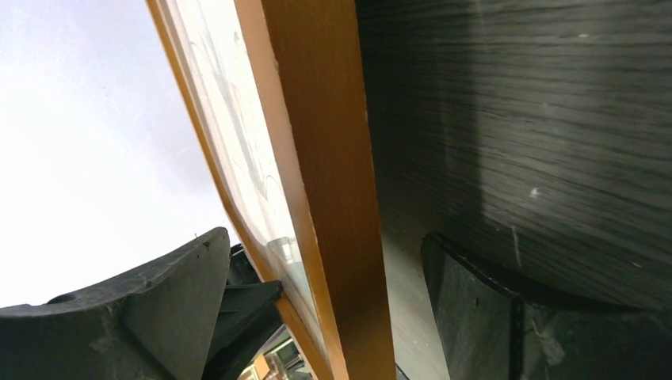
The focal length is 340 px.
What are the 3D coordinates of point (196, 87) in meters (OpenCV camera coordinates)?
(-0.105, -0.083, 0.265)

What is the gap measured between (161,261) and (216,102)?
0.151m

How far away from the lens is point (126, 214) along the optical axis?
0.813 m

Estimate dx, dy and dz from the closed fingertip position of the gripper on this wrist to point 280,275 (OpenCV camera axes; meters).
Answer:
(-0.037, 0.045, 0.116)

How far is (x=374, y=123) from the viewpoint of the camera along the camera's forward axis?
0.493ft

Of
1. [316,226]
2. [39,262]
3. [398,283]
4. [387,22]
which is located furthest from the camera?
[39,262]

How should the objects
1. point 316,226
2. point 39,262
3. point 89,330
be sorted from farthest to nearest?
point 39,262
point 316,226
point 89,330

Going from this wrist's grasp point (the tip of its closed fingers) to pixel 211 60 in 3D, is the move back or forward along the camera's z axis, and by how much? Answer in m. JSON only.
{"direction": "forward", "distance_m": 0.047}

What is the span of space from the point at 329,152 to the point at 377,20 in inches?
2.31

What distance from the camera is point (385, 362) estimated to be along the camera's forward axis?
0.131 m

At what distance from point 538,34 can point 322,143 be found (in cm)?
5.1

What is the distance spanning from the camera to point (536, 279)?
0.107 meters

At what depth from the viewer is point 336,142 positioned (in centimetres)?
8.4

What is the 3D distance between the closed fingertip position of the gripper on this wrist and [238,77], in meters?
0.087

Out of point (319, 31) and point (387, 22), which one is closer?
point (319, 31)

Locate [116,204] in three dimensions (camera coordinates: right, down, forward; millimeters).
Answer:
(-503, 24, 793)

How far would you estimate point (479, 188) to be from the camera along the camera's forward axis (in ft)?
0.363

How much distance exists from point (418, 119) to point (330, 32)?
0.187 feet

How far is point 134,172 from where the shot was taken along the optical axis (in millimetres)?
785

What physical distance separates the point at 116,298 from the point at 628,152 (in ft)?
0.356

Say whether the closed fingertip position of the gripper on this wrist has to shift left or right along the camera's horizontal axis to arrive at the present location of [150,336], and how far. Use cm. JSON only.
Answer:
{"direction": "left", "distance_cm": 4.1}

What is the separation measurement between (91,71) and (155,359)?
0.785 metres

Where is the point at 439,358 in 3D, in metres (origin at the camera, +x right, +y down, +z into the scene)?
(0.072, 0.109, 0.227)

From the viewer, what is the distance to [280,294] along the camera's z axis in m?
0.278

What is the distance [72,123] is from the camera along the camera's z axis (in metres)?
0.693

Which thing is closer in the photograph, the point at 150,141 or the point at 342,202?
the point at 342,202

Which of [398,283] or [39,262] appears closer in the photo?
[398,283]
